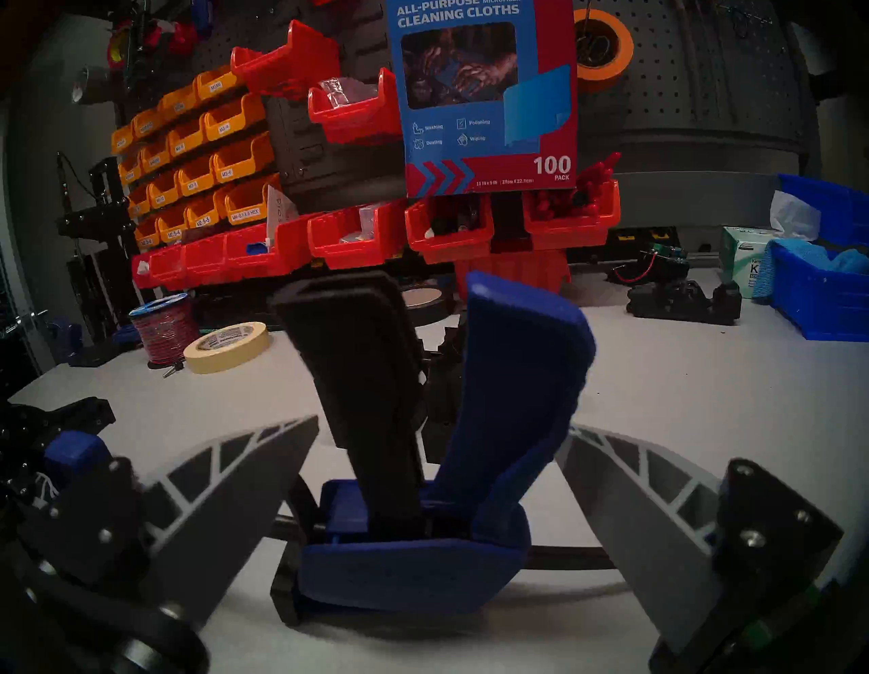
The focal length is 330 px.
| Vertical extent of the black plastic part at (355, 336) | 14.9 cm |
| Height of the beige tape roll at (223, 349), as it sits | 2.4 cm |
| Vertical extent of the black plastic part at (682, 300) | 3.3 cm |
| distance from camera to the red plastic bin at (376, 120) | 38.5 cm |
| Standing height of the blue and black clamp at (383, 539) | 14.8 cm |
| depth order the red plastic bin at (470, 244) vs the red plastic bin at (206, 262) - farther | The red plastic bin at (206, 262) |
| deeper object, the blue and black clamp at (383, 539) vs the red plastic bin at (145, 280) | The red plastic bin |
